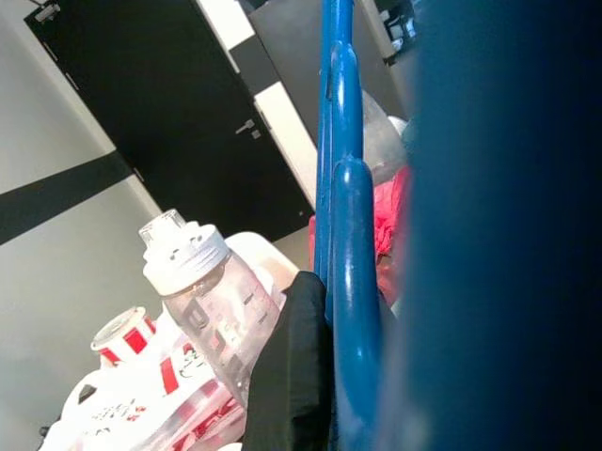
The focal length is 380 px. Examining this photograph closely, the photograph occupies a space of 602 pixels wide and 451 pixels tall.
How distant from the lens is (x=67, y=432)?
0.418 meters

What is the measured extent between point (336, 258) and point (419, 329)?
0.064 ft

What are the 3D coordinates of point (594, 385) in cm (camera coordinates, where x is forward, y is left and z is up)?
(5.2, -4.1, -2.2)

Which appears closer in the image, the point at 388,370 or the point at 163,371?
the point at 388,370

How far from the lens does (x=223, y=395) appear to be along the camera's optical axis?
38.0cm

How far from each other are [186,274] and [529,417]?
0.247 m

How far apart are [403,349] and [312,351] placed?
0.019 meters

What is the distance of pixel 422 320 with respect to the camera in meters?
0.062

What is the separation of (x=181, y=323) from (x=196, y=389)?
115 mm

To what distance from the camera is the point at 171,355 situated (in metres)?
0.450

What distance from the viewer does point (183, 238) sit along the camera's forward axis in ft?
0.915

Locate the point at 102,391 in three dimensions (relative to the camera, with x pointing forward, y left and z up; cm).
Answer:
(45.5, 23.6, -19.7)

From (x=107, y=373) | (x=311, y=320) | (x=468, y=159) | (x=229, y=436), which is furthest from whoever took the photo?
(x=107, y=373)

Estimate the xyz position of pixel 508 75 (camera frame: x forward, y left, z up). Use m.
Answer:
(0.092, -0.051, 0.037)

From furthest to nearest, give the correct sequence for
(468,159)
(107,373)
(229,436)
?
(107,373) > (229,436) > (468,159)

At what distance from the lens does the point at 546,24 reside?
9.1cm

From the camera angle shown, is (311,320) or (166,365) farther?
(166,365)

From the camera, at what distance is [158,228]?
0.949 feet

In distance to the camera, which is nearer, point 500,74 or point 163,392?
point 500,74

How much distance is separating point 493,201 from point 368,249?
25 mm

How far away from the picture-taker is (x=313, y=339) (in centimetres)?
7.8

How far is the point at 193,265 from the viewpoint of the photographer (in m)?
0.272

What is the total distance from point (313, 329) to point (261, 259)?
2.232ft
